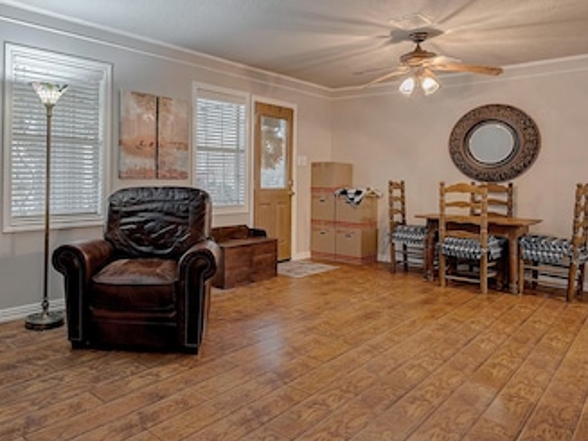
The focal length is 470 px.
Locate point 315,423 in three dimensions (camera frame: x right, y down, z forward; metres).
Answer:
(0.07, 0.90, 2.26)

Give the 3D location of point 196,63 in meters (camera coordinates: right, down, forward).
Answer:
(-1.03, -1.65, 4.69)

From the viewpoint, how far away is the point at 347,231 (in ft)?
20.6

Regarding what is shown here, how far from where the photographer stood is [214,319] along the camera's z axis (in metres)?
3.68

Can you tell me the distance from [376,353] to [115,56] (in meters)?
3.15

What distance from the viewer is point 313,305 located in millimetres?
4230

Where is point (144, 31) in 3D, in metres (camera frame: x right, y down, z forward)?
(-1.33, -1.69, 3.85)

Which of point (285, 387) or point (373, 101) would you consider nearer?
point (285, 387)

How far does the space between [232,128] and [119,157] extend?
1.67m

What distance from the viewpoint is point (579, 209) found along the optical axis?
4972 millimetres

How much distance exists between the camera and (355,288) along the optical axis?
4.88m

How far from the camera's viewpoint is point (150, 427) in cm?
207

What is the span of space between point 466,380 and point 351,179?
4.05 m

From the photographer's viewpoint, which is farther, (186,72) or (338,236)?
(338,236)

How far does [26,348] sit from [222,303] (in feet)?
5.59

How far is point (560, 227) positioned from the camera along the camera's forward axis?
18.3 feet

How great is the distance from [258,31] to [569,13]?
2353 millimetres

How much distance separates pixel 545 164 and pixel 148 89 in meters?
4.27

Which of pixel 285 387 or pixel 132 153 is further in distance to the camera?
pixel 132 153

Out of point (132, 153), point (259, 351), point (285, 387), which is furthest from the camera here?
point (132, 153)

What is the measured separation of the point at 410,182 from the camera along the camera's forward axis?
20.8ft

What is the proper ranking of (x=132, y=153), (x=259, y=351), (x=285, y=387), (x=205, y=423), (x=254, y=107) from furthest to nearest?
1. (x=254, y=107)
2. (x=132, y=153)
3. (x=259, y=351)
4. (x=285, y=387)
5. (x=205, y=423)

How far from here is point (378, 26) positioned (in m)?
3.95
